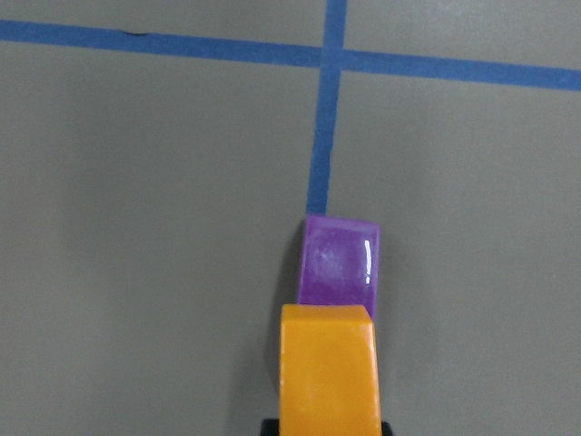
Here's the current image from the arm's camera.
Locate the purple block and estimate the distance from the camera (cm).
[339, 259], 17.7 cm

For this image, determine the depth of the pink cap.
There isn't a pink cap in this view.

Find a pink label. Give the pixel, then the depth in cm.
I'd need a view that shows the pink label, and this one doesn't.

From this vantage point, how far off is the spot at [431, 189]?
19.7 cm.

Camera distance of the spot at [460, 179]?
19.7 cm.

